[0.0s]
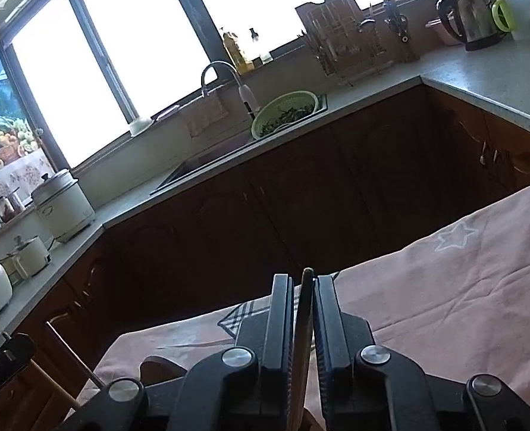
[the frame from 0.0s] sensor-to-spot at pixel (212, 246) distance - 1.4 meters.
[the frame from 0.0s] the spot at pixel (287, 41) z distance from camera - 1.6 meters.
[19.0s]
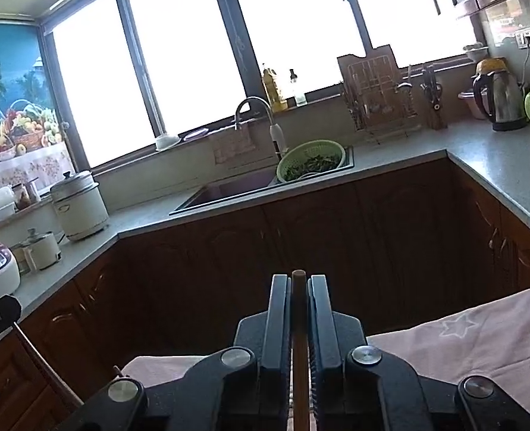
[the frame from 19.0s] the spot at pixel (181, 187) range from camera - 2.0 meters.
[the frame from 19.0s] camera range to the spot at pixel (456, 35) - 1.5 meters.
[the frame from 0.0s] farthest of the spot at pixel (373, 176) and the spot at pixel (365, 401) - The spot at pixel (373, 176).
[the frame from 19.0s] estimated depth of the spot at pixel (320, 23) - 1.7 meters.
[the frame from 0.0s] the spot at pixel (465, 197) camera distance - 1.1 meters.
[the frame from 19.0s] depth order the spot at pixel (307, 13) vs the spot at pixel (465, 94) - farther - The spot at pixel (307, 13).
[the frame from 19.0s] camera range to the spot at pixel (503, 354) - 0.4 meters.
